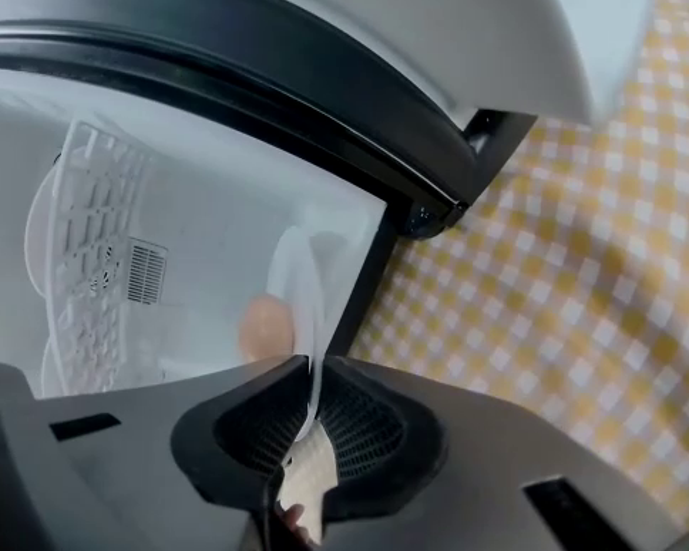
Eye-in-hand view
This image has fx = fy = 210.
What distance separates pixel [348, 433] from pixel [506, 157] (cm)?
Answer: Approximately 14.4 centimeters.
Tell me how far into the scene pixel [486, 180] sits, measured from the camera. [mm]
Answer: 92 millimeters.
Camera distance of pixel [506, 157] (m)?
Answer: Roughly 0.081 meters.
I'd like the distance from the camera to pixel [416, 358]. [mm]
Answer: Approximately 153 millimeters.
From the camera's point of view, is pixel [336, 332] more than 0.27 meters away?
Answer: No.
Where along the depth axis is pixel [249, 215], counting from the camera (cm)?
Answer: 27.1 centimeters, roughly.
